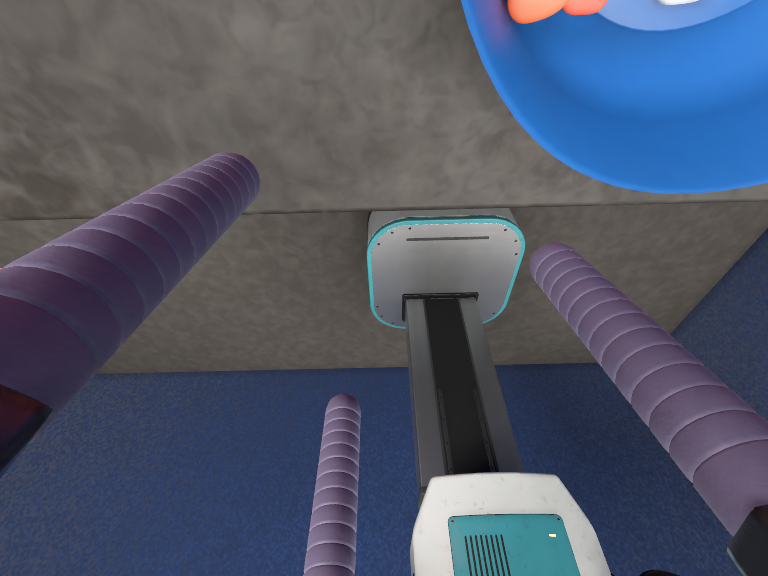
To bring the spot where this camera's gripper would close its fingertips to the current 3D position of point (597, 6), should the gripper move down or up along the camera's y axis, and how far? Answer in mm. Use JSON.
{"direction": "up", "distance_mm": 200}

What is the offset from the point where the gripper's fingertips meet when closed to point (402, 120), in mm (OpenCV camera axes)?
(21, -176, 217)

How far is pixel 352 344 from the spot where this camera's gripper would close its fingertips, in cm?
173.8

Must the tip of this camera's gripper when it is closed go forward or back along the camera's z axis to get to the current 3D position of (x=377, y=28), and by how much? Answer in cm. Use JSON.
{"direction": "forward", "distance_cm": 16.2}

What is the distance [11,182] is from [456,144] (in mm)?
516

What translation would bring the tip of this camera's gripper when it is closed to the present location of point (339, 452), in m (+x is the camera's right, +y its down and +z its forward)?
(-0.016, 0.066, 0.000)

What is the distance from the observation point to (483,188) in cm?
41.4

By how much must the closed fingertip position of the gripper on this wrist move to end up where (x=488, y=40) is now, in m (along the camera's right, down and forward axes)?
(0.065, -0.152, 0.068)

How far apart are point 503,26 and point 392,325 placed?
44.62 inches

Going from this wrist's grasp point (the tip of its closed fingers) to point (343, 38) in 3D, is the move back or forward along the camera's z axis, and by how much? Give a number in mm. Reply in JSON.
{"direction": "forward", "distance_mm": 167}

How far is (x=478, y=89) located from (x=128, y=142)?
0.372 meters

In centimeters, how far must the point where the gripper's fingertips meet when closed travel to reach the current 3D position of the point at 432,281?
103.4

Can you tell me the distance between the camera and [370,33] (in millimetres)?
306

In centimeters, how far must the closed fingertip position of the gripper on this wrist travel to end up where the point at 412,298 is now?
106.0

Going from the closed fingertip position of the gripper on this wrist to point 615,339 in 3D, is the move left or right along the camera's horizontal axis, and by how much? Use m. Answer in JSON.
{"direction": "right", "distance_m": 0.059}

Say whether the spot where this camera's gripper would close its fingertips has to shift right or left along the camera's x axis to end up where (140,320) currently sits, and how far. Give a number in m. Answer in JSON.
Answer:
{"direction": "left", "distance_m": 0.037}

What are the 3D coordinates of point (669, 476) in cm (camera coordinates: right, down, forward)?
(130.1, 85.9, 156.8)

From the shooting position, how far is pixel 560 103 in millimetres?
277

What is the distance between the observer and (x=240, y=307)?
1627 millimetres

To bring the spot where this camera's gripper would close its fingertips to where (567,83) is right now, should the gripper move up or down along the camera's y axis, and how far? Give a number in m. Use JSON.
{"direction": "up", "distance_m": 0.175}
